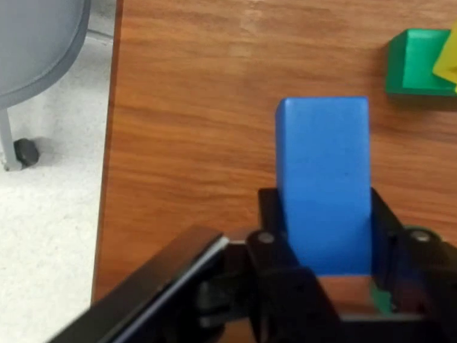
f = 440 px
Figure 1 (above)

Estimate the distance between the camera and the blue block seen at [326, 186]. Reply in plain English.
15.4 cm from the camera.

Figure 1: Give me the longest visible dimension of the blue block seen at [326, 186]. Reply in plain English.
Roughly 6.3 cm.

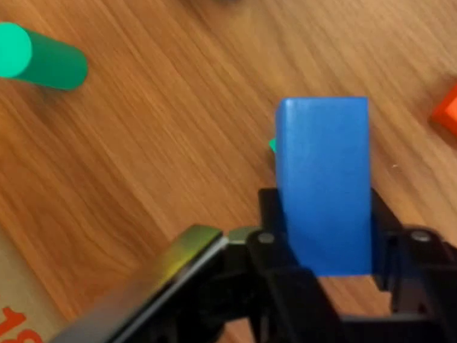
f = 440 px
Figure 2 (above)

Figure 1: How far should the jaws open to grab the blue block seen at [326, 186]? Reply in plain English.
Just about 3.2 cm.

